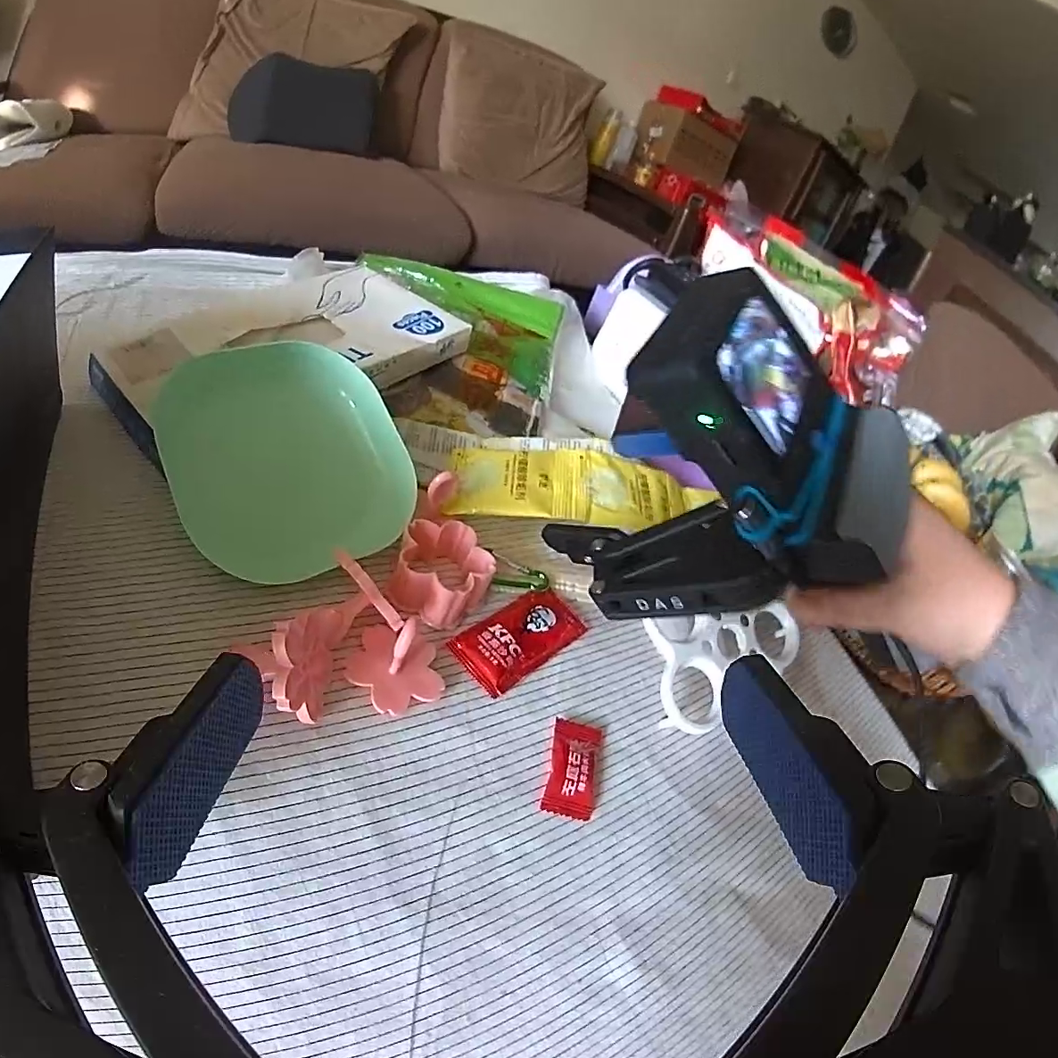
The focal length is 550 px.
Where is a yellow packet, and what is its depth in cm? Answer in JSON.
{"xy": [566, 488], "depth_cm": 32.8}
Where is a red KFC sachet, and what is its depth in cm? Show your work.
Location: (515, 643)
Endpoints: (496, 610), (539, 667)
Apparent size = √((539 - 496)² + (667 - 610)²) = 71 px
Real size ≈ 3.6 cm
Distance from the camera = focal length × real size / apparent size = 550 × 3.6 / 71 = 27.9 cm
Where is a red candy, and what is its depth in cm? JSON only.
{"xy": [574, 767], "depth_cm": 22.2}
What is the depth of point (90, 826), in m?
0.050
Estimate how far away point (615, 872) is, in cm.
19.3
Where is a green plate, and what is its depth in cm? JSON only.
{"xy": [278, 461], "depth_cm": 26.6}
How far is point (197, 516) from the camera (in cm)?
22.2
